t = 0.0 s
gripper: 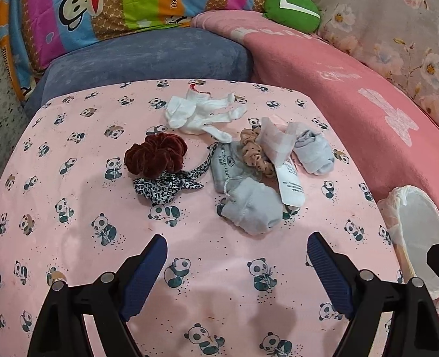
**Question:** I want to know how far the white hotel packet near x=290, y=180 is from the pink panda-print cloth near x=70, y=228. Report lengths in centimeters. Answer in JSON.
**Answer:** {"answer_cm": 26.3}

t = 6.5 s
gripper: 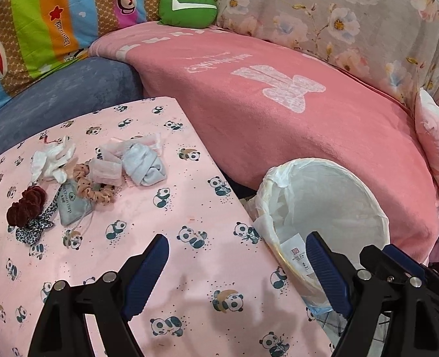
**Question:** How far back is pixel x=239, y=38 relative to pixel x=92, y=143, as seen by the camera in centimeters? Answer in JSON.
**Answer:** {"answer_cm": 46.4}

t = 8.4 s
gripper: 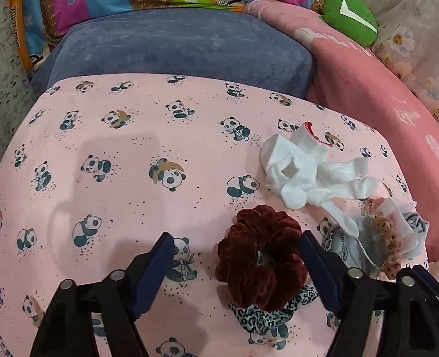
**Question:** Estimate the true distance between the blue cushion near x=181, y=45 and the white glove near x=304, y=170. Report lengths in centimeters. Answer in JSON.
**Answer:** {"answer_cm": 34.6}

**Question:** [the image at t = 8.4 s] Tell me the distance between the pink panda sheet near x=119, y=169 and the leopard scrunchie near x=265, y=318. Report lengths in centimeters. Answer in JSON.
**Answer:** {"answer_cm": 17.6}

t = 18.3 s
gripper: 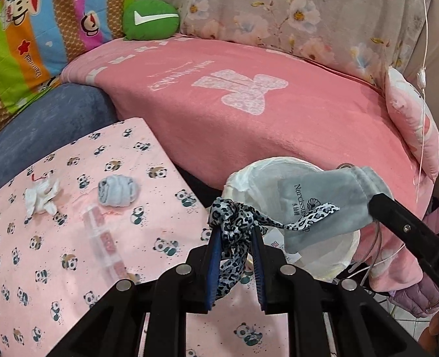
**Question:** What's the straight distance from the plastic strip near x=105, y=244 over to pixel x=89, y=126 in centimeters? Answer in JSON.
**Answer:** {"answer_cm": 56.8}

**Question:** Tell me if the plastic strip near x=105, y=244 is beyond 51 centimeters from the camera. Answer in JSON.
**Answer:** {"answer": false}

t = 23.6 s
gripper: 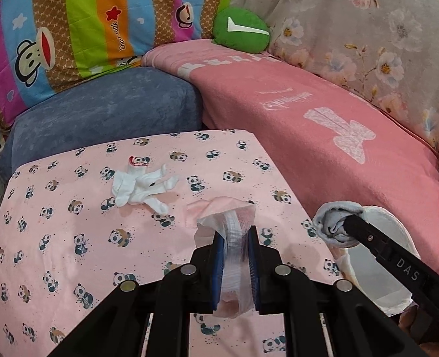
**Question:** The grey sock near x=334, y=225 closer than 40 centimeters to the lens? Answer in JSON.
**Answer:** {"answer": true}

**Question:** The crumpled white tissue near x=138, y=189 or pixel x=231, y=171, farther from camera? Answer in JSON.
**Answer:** {"answer": "pixel x=231, y=171"}

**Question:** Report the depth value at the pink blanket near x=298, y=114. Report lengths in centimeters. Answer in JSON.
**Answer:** {"answer_cm": 50.5}

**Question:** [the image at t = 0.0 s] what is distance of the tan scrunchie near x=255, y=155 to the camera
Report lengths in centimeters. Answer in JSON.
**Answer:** {"answer_cm": 22.6}

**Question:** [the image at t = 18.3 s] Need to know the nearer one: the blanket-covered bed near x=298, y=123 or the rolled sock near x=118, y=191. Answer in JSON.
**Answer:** {"answer": "rolled sock"}

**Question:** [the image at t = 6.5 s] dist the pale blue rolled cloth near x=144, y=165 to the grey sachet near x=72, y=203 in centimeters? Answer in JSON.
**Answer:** {"answer_cm": 13.0}

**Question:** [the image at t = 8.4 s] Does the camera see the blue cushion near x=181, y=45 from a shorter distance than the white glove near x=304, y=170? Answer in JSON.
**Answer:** {"answer": false}

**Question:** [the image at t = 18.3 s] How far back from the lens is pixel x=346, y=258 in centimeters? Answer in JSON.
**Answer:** {"answer_cm": 24.7}

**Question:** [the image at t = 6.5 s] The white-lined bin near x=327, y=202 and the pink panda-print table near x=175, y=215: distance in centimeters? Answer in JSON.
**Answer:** {"answer_cm": 31.9}

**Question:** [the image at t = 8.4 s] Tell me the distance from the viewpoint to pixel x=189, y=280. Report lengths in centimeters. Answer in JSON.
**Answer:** {"answer_cm": 13.5}

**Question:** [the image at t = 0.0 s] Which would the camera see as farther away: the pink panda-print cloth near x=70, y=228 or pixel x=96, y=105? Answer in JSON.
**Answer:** {"answer": "pixel x=96, y=105"}

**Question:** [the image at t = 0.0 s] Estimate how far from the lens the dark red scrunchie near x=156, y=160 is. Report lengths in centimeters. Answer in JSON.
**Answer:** {"answer_cm": 20.2}

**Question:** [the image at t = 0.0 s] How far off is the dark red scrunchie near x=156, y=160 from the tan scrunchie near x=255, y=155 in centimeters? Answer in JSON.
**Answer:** {"answer_cm": 10.9}

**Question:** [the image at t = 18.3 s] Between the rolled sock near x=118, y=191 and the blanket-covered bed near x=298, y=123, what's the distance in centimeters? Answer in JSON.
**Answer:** {"answer_cm": 39.4}

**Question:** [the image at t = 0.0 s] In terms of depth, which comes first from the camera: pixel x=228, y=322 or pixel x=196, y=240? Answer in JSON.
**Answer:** {"answer": "pixel x=228, y=322"}

